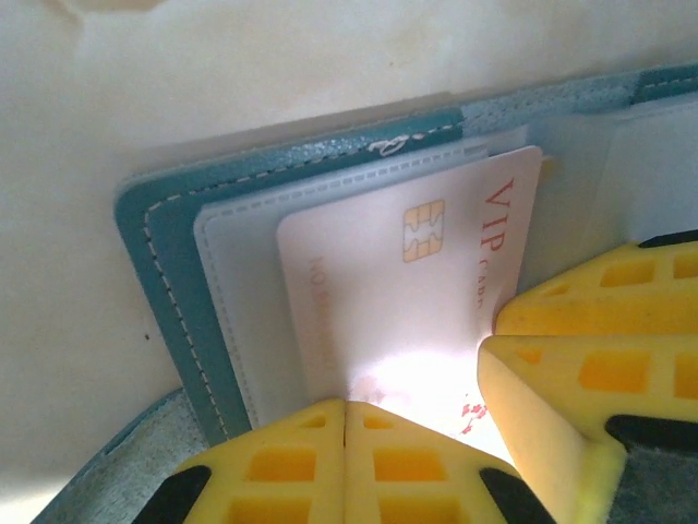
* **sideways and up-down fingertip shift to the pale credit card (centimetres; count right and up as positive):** (+1.0, +3.5)
